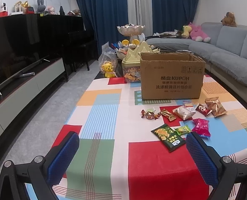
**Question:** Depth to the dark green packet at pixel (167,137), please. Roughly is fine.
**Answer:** About 30 cm.

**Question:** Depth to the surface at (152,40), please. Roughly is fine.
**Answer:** About 201 cm.

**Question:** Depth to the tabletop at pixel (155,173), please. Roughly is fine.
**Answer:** About 24 cm.

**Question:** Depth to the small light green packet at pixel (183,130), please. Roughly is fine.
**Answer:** About 31 cm.

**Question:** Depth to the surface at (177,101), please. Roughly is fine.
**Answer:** About 45 cm.

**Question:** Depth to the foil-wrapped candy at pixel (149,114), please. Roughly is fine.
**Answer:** About 38 cm.

